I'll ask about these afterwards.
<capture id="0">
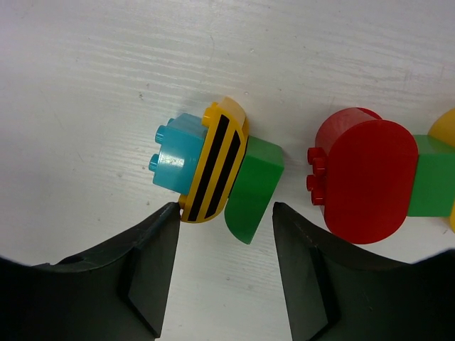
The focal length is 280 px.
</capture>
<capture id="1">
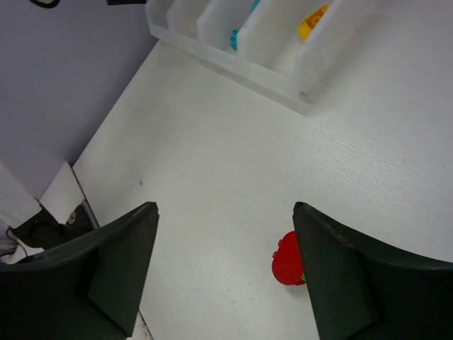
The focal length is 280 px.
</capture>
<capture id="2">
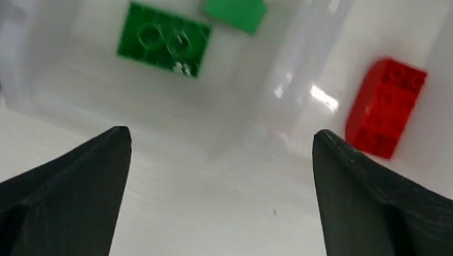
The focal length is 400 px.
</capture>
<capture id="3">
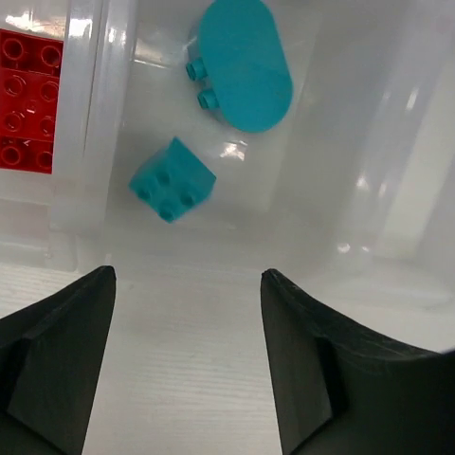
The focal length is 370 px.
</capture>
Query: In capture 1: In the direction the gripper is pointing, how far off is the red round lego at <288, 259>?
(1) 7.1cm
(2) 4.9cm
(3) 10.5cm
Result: (2)
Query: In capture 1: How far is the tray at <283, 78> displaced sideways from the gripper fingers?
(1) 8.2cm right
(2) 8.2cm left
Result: (1)
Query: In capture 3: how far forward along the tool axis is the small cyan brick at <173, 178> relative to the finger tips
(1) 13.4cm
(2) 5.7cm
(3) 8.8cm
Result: (2)
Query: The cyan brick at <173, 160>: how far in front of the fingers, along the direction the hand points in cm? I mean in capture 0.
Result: 0.8cm.
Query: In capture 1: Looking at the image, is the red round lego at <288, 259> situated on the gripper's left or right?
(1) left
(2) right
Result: (2)
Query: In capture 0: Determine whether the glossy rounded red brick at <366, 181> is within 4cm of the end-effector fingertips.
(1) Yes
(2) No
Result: (2)
